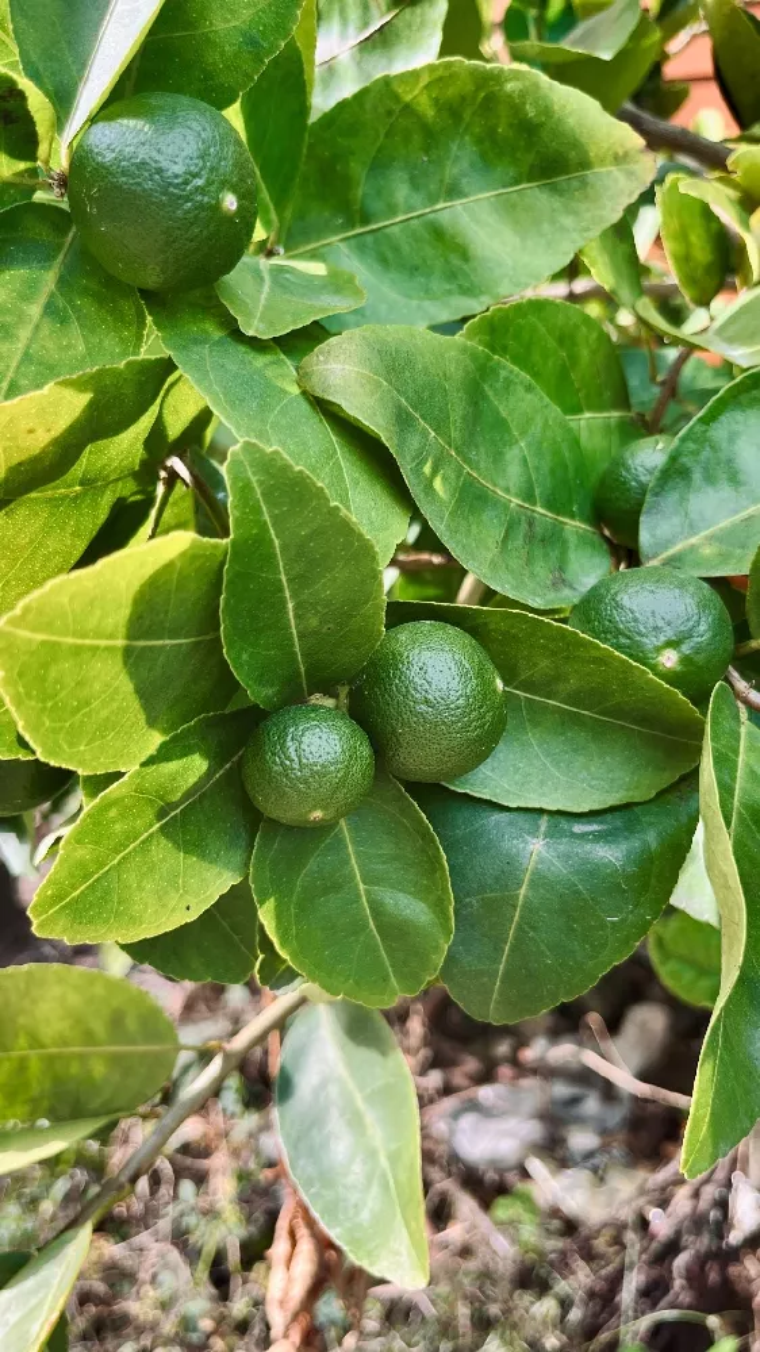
Estimate the distance between the camera and the thin twig at pixel (192, 1103). Round it. Say it as you would aloud. -> Thirty-eight centimetres.
will need to grip the green leaf at pixel (464, 198), how wide is it
Round it. Say it as you would aloud. -> Six centimetres.
Width of the green lime at pixel (162, 192) greater than 6 centimetres? True or false? -> False.
